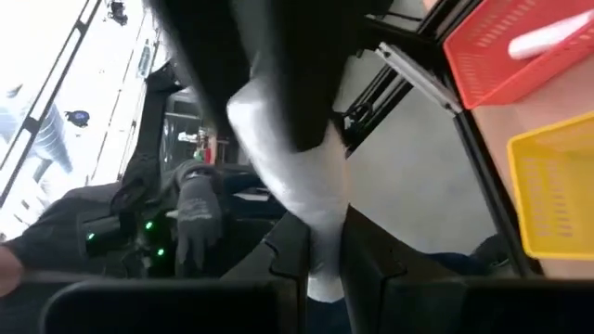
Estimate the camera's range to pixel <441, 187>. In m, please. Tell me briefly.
Pixel <441, 187> is at a depth of 1.473 meters.
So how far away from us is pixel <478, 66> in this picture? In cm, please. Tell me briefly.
Measured from the camera, pixel <478, 66> is 37.9 centimeters away.
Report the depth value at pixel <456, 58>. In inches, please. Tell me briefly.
The estimated depth of pixel <456, 58> from the camera is 14.9 inches.
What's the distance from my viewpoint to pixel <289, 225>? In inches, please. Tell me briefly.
Pixel <289, 225> is at a depth of 3.3 inches.
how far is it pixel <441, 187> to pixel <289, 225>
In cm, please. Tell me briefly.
Measured in 3D, the distance from pixel <441, 187> to pixel <289, 225> is 156.6 centimeters.
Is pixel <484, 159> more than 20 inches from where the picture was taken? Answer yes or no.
no
